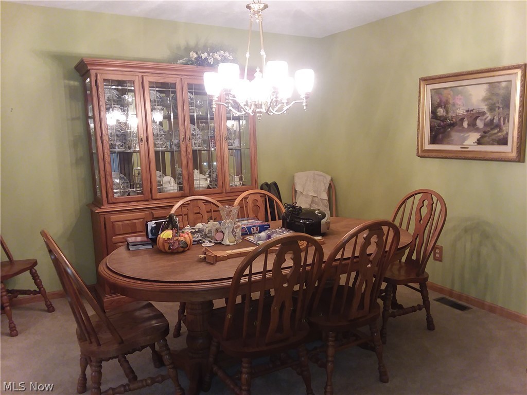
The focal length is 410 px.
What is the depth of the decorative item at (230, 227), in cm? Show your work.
Opposite edges: (228, 205), (230, 245)
Physical span ~ 24.2 cm
Span in pixels = sqrt((230 - 228)**2 + (245 - 205)**2) = 40 px
Distance from the camera = focal length * physical span / span in pixels = 410 * 24.2 / 40 = 248.1 cm
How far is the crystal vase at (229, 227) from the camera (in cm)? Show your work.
Opposite edges: (228, 205), (231, 245)
Physical span ~ 24.4 cm
Span in pixels = sqrt((231 - 228)**2 + (245 - 205)**2) = 40 px
Distance from the camera = focal length * physical span / span in pixels = 410 * 24.4 / 40 = 250.1 cm
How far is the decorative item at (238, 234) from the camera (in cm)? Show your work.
Opposite edges: (237, 222), (237, 243)
Physical span ~ 12.6 cm
Span in pixels = 243 - 222 = 21 px
Distance from the camera = focal length * physical span / span in pixels = 410 * 12.6 / 21 = 246.0 cm
